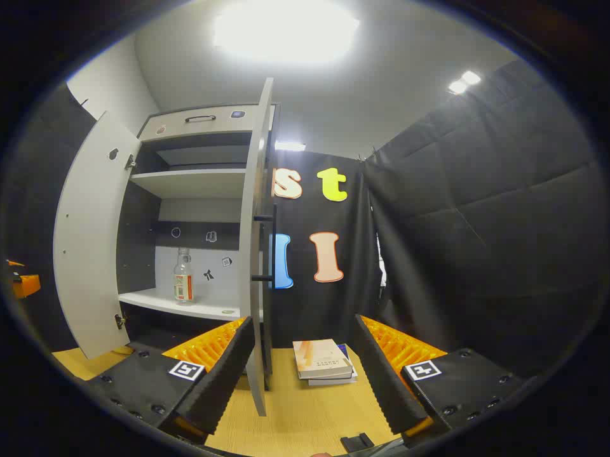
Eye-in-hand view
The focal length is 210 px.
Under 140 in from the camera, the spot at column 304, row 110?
Yep.
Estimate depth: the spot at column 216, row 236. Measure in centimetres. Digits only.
79.7
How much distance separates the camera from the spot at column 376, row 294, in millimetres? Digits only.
1113
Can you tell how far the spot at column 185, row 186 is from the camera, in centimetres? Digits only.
66.1
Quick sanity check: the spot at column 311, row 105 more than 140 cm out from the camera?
Yep.
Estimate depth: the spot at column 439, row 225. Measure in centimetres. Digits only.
73.7
